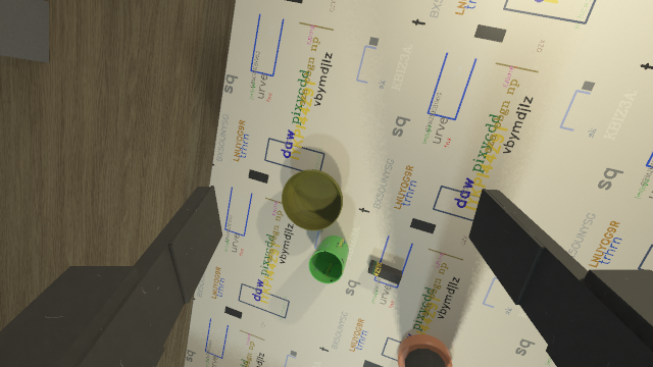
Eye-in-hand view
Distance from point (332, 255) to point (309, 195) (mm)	113
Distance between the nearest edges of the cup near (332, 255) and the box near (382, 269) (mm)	39
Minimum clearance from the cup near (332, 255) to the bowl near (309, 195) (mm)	25
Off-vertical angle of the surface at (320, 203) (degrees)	90
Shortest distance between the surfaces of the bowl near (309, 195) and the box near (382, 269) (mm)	96
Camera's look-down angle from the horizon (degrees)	72
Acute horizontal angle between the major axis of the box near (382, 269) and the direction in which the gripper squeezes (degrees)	16
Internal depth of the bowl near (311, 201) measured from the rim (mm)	37
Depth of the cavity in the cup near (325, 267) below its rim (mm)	61
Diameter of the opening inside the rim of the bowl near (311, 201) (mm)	96
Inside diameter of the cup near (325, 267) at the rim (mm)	52
